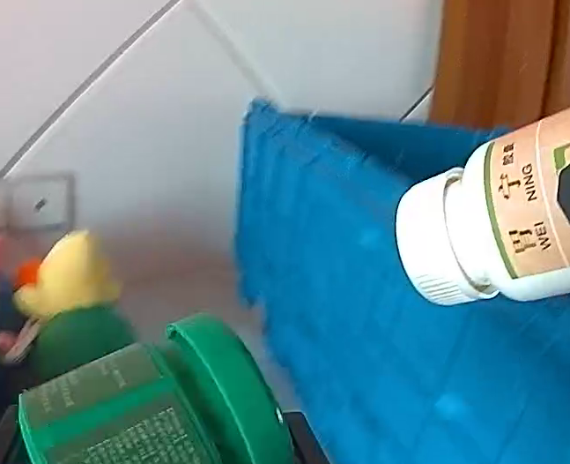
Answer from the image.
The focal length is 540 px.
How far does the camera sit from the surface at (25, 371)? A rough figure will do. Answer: About 45 cm from the camera.
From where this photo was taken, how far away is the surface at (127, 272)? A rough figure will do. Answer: 79 cm or so.
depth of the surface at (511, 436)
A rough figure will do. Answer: Somewhere near 24 cm.
